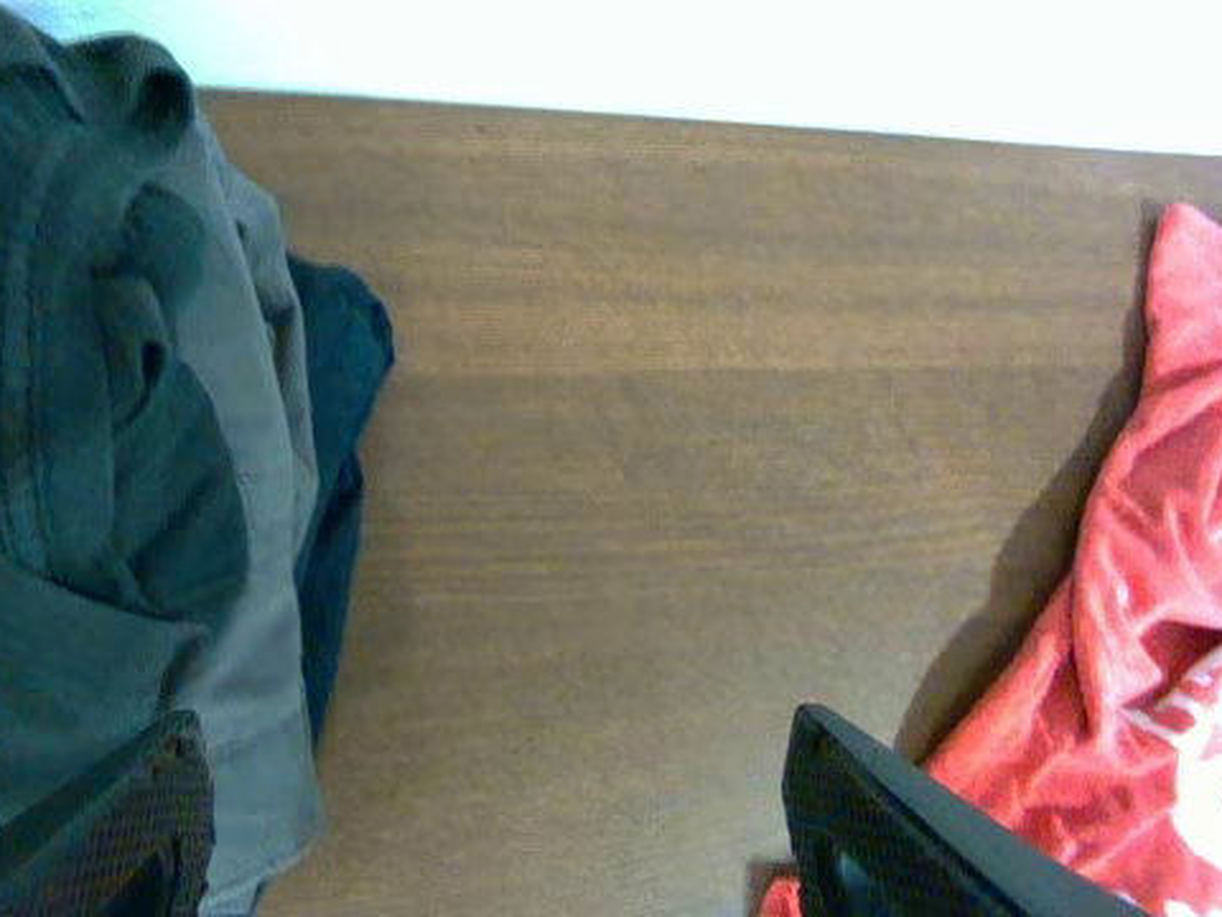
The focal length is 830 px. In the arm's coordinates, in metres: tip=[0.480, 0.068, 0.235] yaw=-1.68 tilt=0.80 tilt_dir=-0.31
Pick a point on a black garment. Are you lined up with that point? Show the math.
Black garment: at (344, 317)
Spot straight below the gripper: (374, 740)
Gap right in the image ≈ -0.022 m
Gap up in the image ≈ 0.158 m
Image right, in the arm's axes = (cos(yaw), sin(yaw)) = (cos(-1.68), sin(-1.68)) = (-0.109, -0.994)
Image up, in the arm's axes = (-sin(yaw), cos(yaw)) = (0.994, -0.109)
Move = gap right · image right + gap up · image up = -0.022 · (-0.109, -0.994) + 0.158 · (0.994, -0.109) = (0.159, 0.005) m
Goal = tip + move = (0.480, 0.068) + (0.159, 0.005) = (0.639, 0.073) m
Distance to move = √(0.159² + 0.005²) = 0.159 m
Lined up (within 0.02 m)? 0.159 ≥ 0.02, so no
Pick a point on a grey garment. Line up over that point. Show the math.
Grey garment: at (243, 319)
Spot straight below the gripper: (374, 740)
Gap right in the image ≈ -0.054 m
Gap up in the image ≈ 0.128 m
Image right, in the arm's axes = (cos(yaw), sin(yaw)) = (cos(-1.68), sin(-1.68)) = (-0.109, -0.994)
Image up, in the arm's axes = (-sin(yaw), cos(yaw)) = (0.994, -0.109)
Move = gap right · image right + gap up · image up = -0.054 · (-0.109, -0.994) + 0.128 · (0.994, -0.109) = (0.133, 0.040) m
Goal = tip + move = (0.480, 0.068) + (0.133, 0.040) = (0.613, 0.108) m
Distance to move = √(0.133² + 0.040²) = 0.139 m
Lined up to begin with (within 0.02 m)? 0.139 ≥ 0.02, so no
